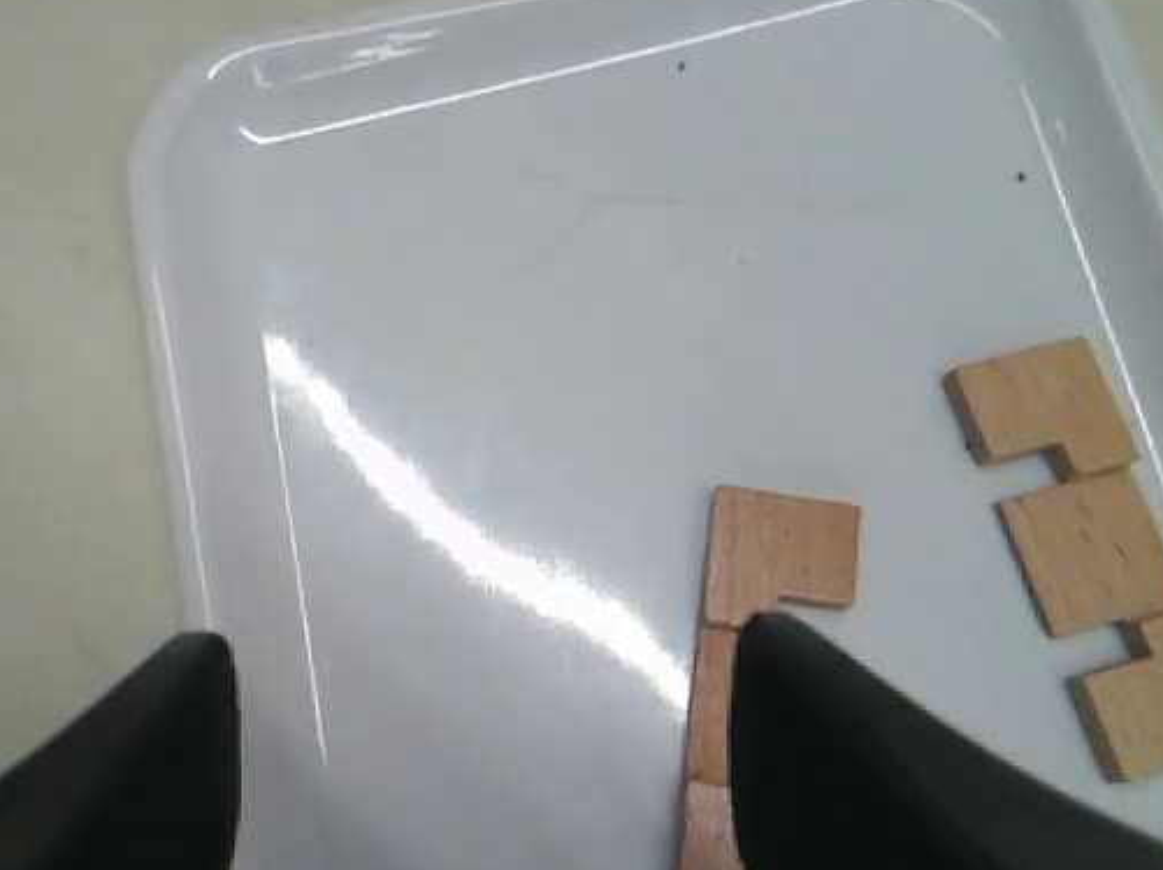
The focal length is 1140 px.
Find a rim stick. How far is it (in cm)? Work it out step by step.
Pixel: (1082, 544)
Edges: (1026, 584), (1157, 530)
Size in pixels = √((1157 - 1026)² + (584 - 530)²) = 142 px
Actual size ≈ 2.6 cm
Distance from the camera = focal length · actual size / size in pixels = 1140 · 2.6 / 142 = 20.9 cm
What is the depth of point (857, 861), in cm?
8.8
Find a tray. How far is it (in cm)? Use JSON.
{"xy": [400, 279], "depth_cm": 22.7}
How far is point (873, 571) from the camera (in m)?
0.207
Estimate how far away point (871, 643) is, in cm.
20.4
